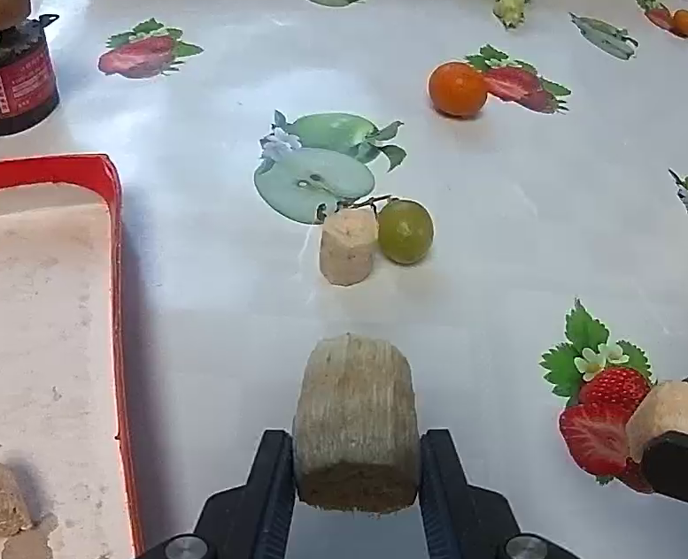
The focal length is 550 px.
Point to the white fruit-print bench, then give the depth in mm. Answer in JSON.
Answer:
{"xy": [559, 256], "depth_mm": 263}

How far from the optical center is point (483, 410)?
0.207m

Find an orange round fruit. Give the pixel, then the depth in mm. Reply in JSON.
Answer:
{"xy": [458, 89], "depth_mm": 308}

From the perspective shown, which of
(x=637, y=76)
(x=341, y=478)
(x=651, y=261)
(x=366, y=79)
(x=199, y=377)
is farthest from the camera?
(x=637, y=76)

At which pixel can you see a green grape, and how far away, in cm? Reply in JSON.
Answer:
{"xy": [405, 231], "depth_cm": 23.7}

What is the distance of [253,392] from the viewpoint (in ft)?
0.667

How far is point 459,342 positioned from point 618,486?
0.092m

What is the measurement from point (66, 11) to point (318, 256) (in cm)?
34.8

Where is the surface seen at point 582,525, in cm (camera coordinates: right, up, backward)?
(9.1, -9.4, -17.9)

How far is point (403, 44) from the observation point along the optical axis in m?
0.385

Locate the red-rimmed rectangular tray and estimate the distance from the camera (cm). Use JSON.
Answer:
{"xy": [115, 346], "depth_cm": 17.6}

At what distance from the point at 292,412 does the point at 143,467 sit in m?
0.060

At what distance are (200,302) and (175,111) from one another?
0.471 feet

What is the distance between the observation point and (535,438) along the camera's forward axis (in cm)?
20.1

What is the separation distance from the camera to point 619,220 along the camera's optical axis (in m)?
0.288

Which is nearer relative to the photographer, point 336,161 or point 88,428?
point 88,428

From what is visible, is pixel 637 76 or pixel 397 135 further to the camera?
pixel 637 76

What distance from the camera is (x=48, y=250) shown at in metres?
0.226

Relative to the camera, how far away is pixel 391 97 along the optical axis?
33.5cm

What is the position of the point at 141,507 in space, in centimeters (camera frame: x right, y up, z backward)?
(-7.2, -7.9, -17.0)

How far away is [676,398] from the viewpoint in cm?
12.8

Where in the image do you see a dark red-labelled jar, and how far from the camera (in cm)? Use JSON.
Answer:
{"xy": [12, 77], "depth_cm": 26.1}
